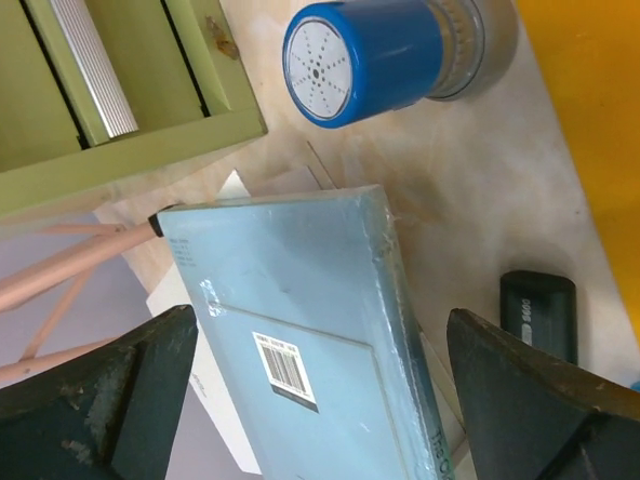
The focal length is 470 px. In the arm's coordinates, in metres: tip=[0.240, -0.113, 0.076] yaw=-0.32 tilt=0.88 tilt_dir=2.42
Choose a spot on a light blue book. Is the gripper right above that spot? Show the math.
Light blue book: pixel (289, 262)
Spot straight below the gripper: (336, 309)
Gap right in the picture ~ -0.023 m
Gap up in the picture ~ 0.008 m
Picture right, in the arm's axes = (cos(yaw), sin(yaw)) = (cos(-0.32), sin(-0.32)) = (0.949, -0.315)
Picture up, in the arm's axes = (-sin(yaw), cos(yaw)) = (0.315, 0.949)
Move = gap right * picture right + gap up * picture up = -0.023 * (0.949, -0.315) + 0.008 * (0.315, 0.949) = (-0.019, 0.015) m
New position = tip + move = (0.240, -0.113) + (-0.019, 0.015) = (0.221, -0.098) m
Distance to move = sqrt((-0.019)**2 + 0.015**2) = 0.024 m
Lined up (within 0.02 m)? 0.024 >= 0.02, so no
